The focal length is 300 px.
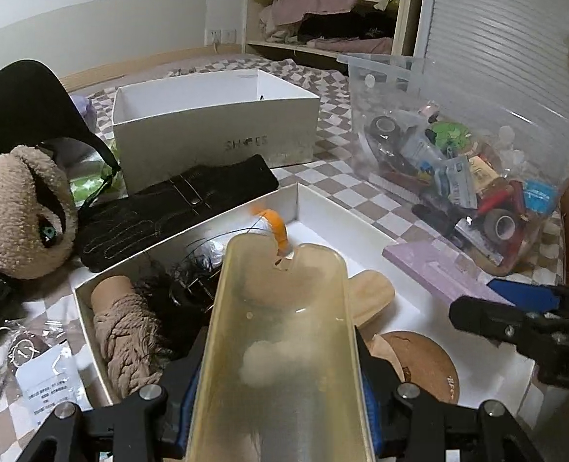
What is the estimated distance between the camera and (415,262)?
171 mm

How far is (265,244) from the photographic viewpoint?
0.421 feet

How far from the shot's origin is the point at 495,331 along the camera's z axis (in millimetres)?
113

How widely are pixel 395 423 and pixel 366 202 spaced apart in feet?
1.246

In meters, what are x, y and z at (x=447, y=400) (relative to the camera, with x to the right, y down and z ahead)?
(0.128, 0.127, 0.181)

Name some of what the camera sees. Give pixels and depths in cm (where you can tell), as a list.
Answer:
- white shoebox (215, 127): 38.9 cm
- translucent yellow tub (279, 387): 8.9 cm
- black visor (15, 108)

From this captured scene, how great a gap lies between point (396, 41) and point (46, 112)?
100.8 cm

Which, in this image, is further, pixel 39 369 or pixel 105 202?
pixel 105 202

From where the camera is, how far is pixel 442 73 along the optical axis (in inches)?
19.25

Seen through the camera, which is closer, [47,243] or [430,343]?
[430,343]

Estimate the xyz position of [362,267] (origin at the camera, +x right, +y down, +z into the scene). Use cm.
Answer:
(8.5, 3.9, 32.0)

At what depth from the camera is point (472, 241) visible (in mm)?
338

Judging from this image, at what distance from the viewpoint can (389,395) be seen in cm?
7.4

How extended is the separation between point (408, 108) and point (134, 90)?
505 mm

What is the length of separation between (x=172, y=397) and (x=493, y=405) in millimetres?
92

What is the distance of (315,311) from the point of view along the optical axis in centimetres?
11.2

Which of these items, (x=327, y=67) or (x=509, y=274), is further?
(x=327, y=67)

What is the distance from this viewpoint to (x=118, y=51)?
0.922 metres
